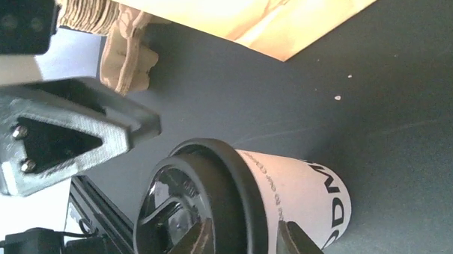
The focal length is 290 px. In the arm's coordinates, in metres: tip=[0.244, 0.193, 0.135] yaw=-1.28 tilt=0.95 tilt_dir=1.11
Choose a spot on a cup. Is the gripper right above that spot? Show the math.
Cup: pixel (288, 196)
Going straight down, the gripper lands at: (392, 205)
Error right in the picture: about -0.019 m
Error up in the picture: about 0.009 m
Picture right, in the arm's axes = (cos(yaw), sin(yaw)) = (cos(-1.28), sin(-1.28)) = (0.287, -0.958)
Picture up, in the arm's axes = (-sin(yaw), cos(yaw)) = (0.958, 0.287)
Move = error right * picture right + error up * picture up = -0.019 * (0.287, -0.958) + 0.009 * (0.958, 0.287) = (0.003, 0.021) m
New position = tip + move = (0.244, 0.193) + (0.003, 0.021) = (0.247, 0.214) m
Distance to move = sqrt(0.003^2 + 0.021^2) = 0.021 m
Lined up (within 0.02 m)? 0.021 >= 0.02, so no
